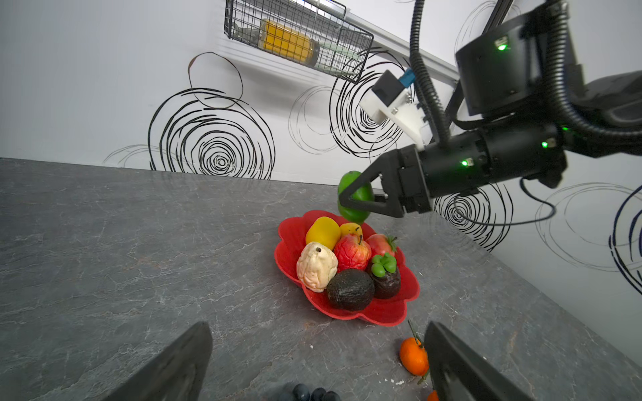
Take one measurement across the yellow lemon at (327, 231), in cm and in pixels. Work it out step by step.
Physical span ≈ 6.0 cm
Opposite edges: (309, 228), (341, 235)
Span in pixels = sqrt((341 - 309)^2 + (235 - 228)^2) = 33 px
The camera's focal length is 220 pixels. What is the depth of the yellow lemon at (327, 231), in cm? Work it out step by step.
Depth = focal length * physical span / span in pixels = 220 * 6.0 / 33 = 40.0 cm
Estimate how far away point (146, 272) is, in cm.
31.6
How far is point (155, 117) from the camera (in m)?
0.537
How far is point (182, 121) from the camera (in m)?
0.561
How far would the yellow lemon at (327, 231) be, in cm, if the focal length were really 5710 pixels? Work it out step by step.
Depth = focal length * physical span / span in pixels = 5710 * 6.0 / 33 = 1038.2 cm
